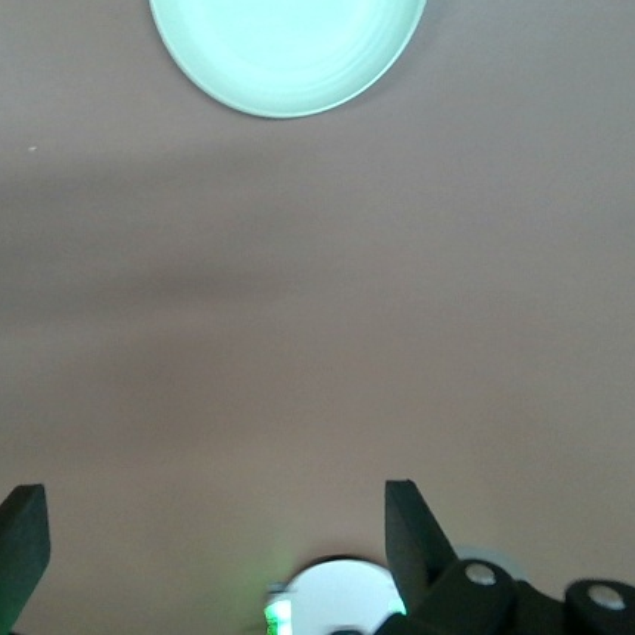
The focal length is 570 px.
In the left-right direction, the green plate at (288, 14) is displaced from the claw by 0.04 meters to the right.
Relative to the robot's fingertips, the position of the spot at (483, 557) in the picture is lower.
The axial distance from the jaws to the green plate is 0.35 meters.
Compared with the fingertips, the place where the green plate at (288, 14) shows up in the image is higher.
